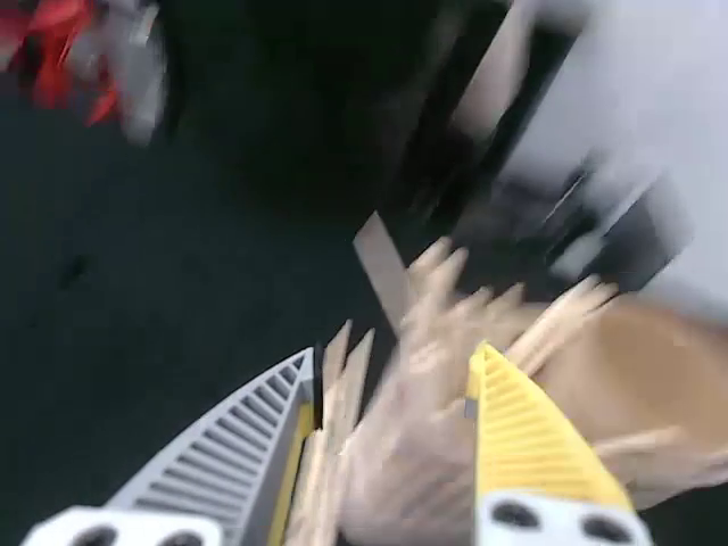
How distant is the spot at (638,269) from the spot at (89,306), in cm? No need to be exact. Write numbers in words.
Forty-eight centimetres
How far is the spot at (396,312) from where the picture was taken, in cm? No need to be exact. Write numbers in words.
Forty-two centimetres
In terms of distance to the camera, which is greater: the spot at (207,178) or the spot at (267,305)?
The spot at (207,178)
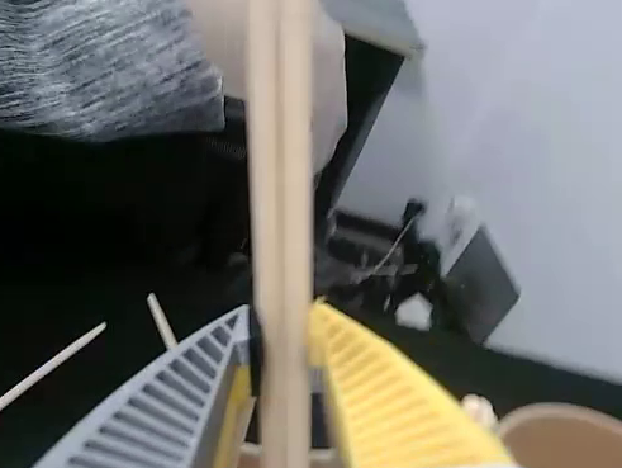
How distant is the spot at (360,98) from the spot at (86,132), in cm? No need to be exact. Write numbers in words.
One hundred thirty-seven centimetres
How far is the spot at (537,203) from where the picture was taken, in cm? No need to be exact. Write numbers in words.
One hundred twenty-eight centimetres
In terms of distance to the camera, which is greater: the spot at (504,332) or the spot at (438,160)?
The spot at (438,160)
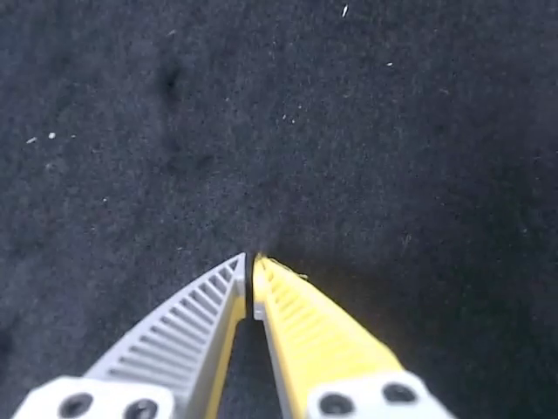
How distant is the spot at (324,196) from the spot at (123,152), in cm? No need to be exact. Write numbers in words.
Seven centimetres
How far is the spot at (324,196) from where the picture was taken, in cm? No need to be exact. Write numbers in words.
Fourteen centimetres
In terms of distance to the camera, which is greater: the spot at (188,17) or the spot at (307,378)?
The spot at (188,17)
